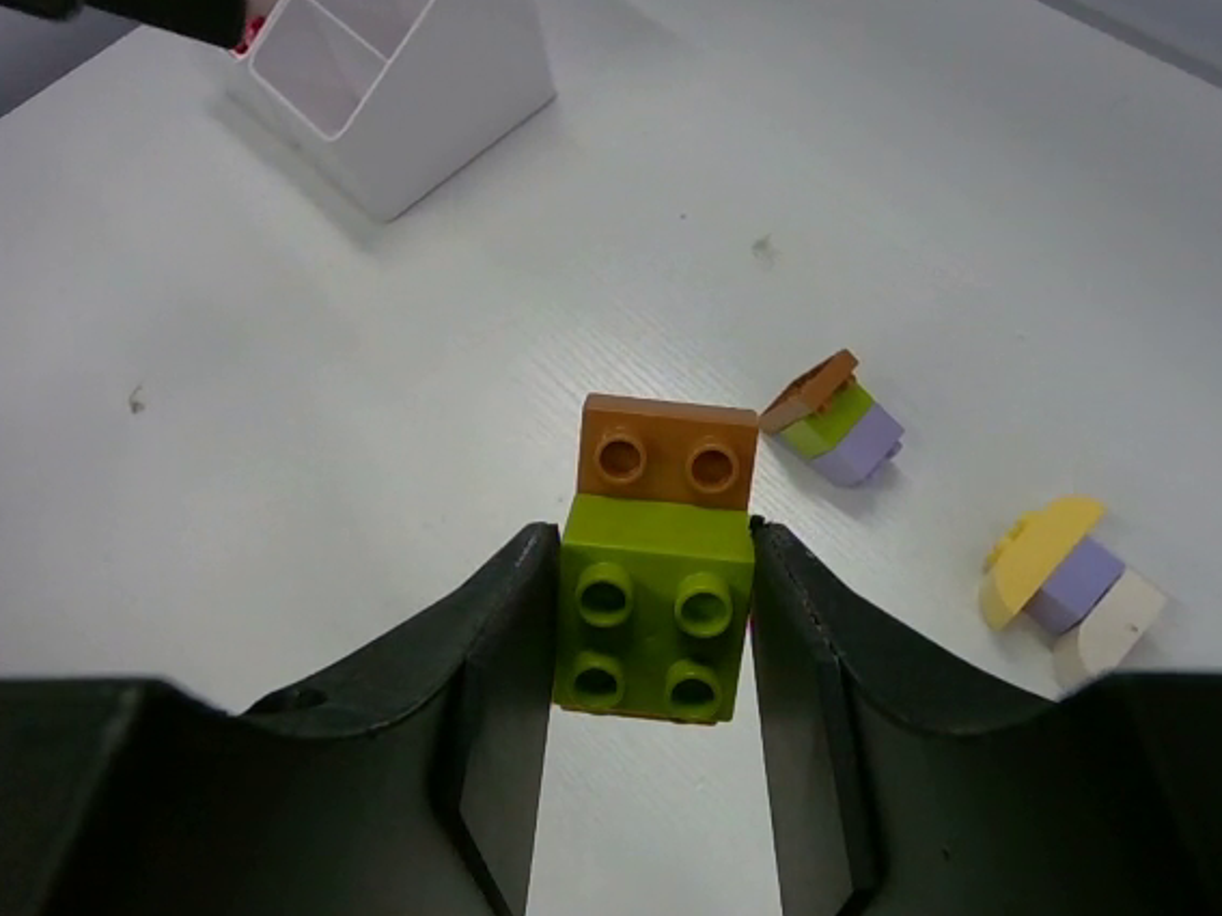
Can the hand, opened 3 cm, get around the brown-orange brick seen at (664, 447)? yes
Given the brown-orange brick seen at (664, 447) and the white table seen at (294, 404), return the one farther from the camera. the white table
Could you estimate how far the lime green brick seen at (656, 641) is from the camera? 13.6 cm
